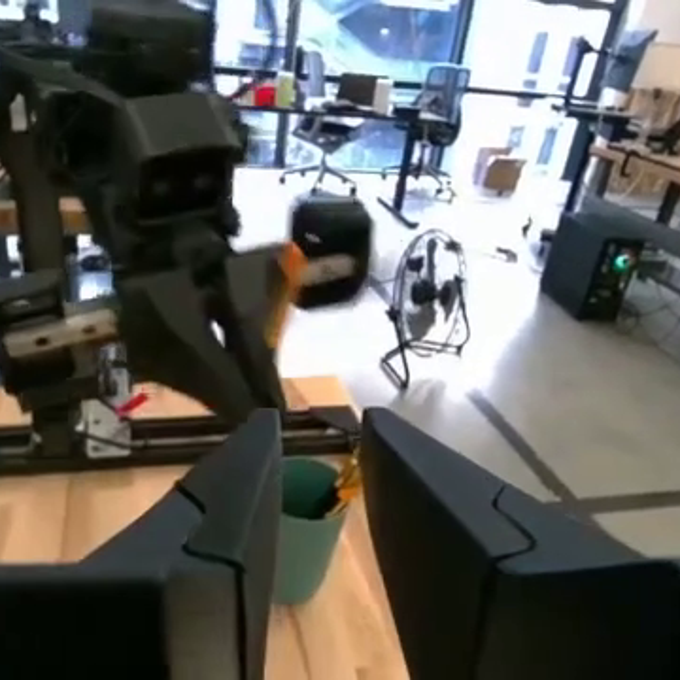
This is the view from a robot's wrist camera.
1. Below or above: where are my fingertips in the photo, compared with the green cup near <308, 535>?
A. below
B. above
B. above
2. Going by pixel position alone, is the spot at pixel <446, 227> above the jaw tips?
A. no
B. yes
B. yes
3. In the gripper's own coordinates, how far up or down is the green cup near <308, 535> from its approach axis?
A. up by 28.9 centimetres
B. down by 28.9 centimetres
B. down by 28.9 centimetres
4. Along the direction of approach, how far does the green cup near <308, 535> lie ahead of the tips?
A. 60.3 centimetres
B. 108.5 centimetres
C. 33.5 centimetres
C. 33.5 centimetres
